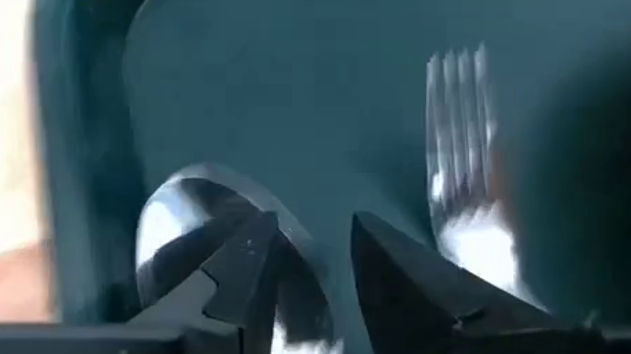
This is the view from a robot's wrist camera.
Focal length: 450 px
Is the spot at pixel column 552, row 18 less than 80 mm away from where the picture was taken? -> no
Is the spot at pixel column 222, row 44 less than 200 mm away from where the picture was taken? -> yes
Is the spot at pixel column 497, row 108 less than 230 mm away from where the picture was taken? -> yes
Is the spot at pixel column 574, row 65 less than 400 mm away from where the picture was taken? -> yes
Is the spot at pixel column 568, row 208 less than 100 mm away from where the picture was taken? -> no
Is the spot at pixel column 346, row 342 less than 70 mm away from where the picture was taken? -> no
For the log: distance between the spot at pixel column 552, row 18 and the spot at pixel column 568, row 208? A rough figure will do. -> 70 mm
